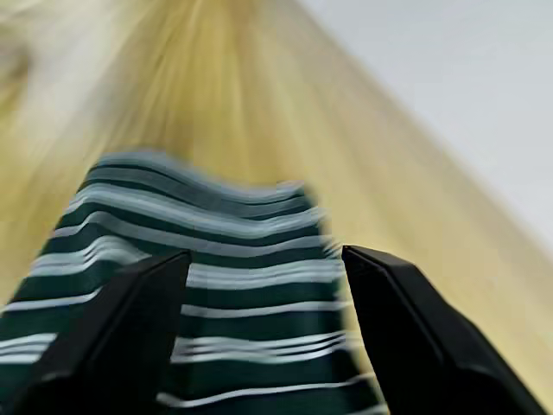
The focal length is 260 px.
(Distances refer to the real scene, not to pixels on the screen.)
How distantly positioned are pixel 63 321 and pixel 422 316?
0.468 feet

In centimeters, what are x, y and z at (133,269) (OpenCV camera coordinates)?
(-3.9, 1.3, 7.2)

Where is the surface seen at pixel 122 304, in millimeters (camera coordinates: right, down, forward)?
(-36, 19, 61)

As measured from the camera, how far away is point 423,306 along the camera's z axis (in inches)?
2.32

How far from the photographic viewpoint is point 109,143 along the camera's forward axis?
0.189 meters

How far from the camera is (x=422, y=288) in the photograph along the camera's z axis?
0.210 ft

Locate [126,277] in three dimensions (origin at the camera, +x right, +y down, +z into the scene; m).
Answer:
(-0.039, 0.014, 0.069)

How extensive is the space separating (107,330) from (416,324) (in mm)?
66

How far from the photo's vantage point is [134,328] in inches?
2.47

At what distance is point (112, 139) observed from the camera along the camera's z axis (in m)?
0.193

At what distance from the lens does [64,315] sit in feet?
0.387

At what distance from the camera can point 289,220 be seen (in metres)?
0.213

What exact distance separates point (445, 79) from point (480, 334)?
2.120 ft

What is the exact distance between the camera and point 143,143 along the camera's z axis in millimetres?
204

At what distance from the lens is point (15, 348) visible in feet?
0.360
